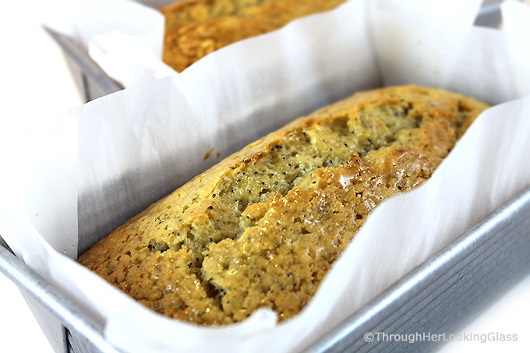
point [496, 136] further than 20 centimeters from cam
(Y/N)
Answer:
Y.
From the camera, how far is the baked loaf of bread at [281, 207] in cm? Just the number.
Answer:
33.4
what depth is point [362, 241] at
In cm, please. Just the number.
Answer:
29.3
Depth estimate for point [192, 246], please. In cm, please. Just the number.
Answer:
33.2
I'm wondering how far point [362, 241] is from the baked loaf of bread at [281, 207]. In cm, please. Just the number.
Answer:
5.0
